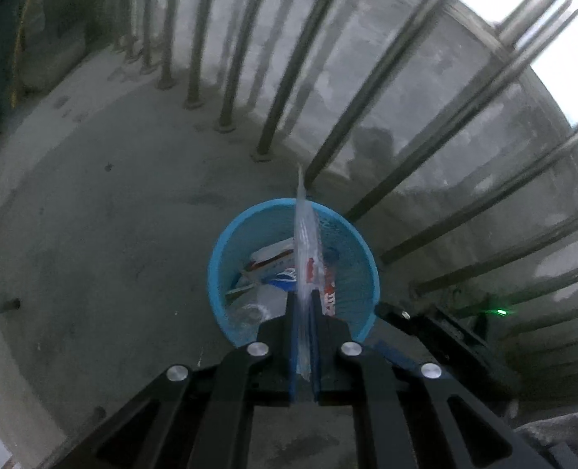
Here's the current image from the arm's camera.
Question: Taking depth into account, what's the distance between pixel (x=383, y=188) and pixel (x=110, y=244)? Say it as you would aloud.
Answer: Six hundred thirty-one millimetres.

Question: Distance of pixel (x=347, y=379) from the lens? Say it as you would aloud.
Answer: Sixty-five millimetres.

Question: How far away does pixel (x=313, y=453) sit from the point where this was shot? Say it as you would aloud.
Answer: Four hundred thirty-two millimetres.

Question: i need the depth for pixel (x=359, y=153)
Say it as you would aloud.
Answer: Six hundred forty millimetres.

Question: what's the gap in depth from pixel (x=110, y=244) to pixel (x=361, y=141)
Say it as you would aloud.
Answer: One hundred twenty-eight millimetres.

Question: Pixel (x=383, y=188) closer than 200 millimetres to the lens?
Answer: No.

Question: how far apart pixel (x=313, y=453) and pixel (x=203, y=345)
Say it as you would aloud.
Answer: Three hundred sixty-eight millimetres.

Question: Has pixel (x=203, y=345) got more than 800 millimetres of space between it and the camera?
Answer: No.

